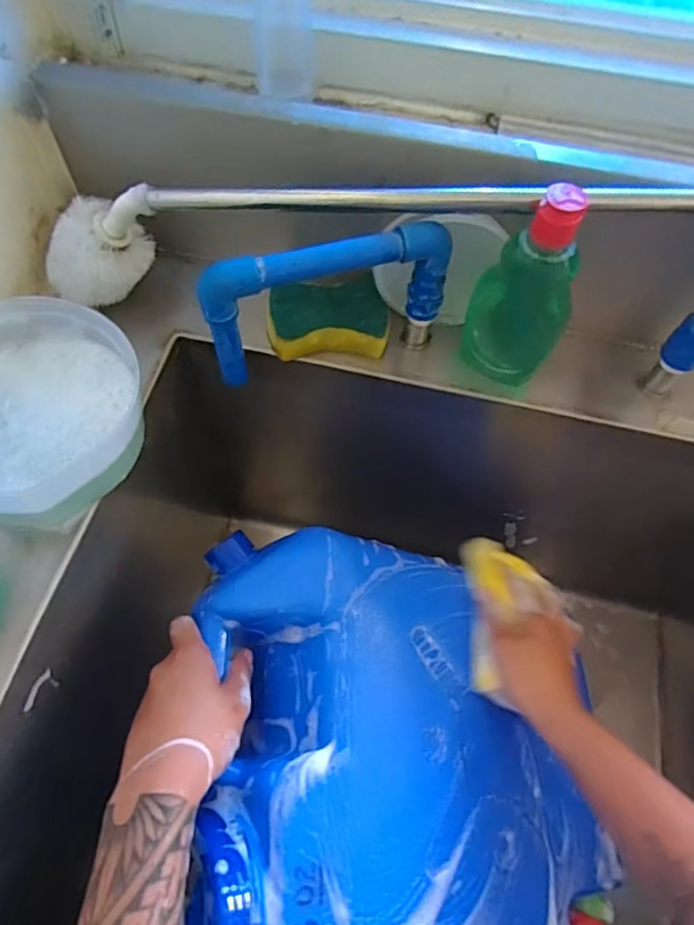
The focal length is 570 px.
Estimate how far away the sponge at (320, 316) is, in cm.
48.8
